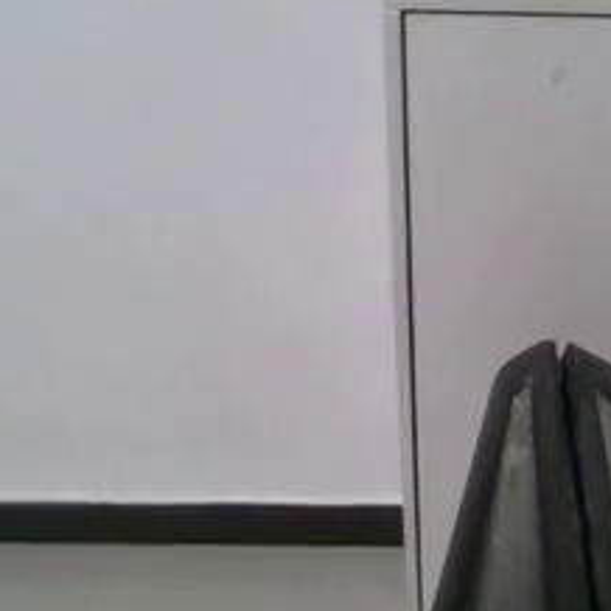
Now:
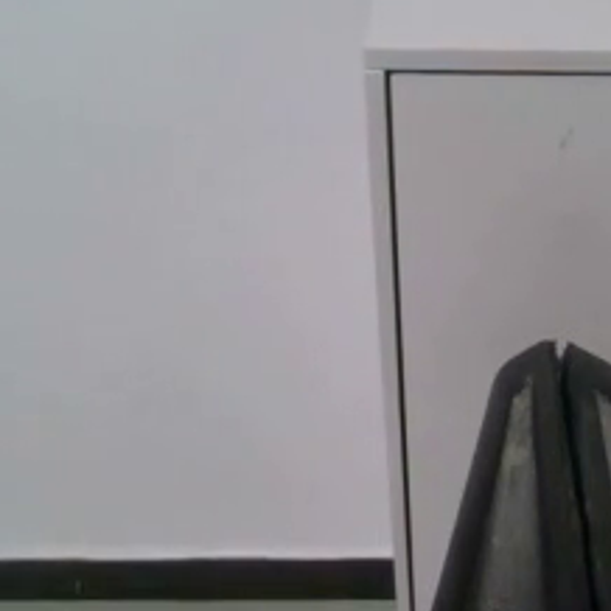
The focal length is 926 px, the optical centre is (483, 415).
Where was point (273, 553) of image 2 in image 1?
[286, 499]
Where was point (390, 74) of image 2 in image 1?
[406, 14]
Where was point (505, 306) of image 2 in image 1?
[505, 230]
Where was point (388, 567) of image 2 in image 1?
[397, 514]
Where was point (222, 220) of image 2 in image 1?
[246, 173]
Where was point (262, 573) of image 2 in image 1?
[275, 517]
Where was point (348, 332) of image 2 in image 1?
[361, 282]
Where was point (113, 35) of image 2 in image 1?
out of view
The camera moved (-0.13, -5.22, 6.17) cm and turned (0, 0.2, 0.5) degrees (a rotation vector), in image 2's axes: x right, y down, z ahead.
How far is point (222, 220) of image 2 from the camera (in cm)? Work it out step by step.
Match in image 1: (246, 173)
Lens distortion: small
With the camera's turn undone = (246, 173) rotated by (0, -0.2, -0.5) degrees = (240, 175)
Parallax in y = 175 − 220 = -45 px
Pixels from centre = 175 − 415 = -240 px
Depth = (focal length × move down − pixels from centre × move ahead) ÷ parallax = (926 × (-5.22) − (-240) × 6.17) ÷ (-45) = (-4833.72 − (-1480.8)) ÷ (-45) = -3352.92 ÷ (-45) = 74.5 cm
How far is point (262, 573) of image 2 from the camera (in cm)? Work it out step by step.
Match in image 1: (275, 517)
Lens distortion: small
With the camera's turn undone = (275, 517) rotated by (0, -0.2, -0.5) degrees = (273, 519)
Parallax in y = 519 − 573 = -54 px
Pixels from centre = 519 − 415 = 104 px
Depth = (focal length × move down − pixels from centre × move ahead) ÷ parallax = (926 × (-5.22) − 104 × 6.17) ÷ (-54) = (-4833.72 − 641.68) ÷ (-54) = -5475.4 ÷ (-54) = 101.4 cm
